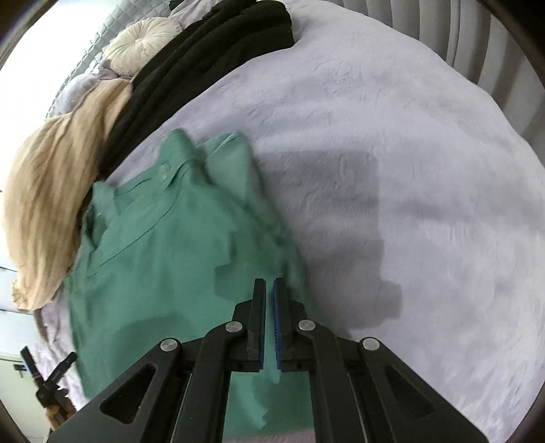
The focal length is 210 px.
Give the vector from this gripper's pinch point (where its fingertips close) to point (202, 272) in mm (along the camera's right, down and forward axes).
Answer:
(-49, -8, 13)

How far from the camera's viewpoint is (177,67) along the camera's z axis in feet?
0.71

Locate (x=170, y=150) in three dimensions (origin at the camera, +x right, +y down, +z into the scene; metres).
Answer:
(-0.101, -0.083, 0.185)

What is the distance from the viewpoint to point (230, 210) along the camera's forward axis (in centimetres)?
14.4

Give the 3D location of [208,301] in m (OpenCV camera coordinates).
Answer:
(-0.042, 0.047, 0.133)

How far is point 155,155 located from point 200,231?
0.602 ft

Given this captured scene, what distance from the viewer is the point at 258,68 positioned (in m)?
0.22

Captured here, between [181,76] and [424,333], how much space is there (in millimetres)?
410

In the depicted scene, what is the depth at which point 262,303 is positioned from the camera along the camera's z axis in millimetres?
95

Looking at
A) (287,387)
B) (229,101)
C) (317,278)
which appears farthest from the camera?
(229,101)

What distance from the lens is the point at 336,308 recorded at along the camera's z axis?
14.0 centimetres

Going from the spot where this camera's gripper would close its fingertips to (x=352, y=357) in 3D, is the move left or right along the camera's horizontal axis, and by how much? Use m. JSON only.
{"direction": "right", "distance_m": 0.030}

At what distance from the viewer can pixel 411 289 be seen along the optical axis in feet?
0.40

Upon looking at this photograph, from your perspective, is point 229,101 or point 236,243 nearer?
point 236,243

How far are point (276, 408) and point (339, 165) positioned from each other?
0.18m

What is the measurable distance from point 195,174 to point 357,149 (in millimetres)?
138

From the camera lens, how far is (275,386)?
0.351ft

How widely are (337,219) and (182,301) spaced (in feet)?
0.43

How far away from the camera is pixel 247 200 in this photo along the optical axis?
0.15m

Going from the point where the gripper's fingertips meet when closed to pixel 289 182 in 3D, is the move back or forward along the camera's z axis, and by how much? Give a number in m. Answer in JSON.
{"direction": "forward", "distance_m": 0.046}

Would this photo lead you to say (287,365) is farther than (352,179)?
No

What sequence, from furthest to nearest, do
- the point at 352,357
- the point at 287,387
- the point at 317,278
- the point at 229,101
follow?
the point at 229,101, the point at 317,278, the point at 287,387, the point at 352,357

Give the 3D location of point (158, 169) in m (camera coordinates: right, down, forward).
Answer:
(-0.124, -0.069, 0.203)

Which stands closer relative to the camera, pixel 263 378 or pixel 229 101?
pixel 263 378

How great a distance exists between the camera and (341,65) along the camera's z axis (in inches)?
6.80

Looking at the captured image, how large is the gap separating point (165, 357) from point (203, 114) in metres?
0.27

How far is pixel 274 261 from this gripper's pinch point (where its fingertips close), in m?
0.02
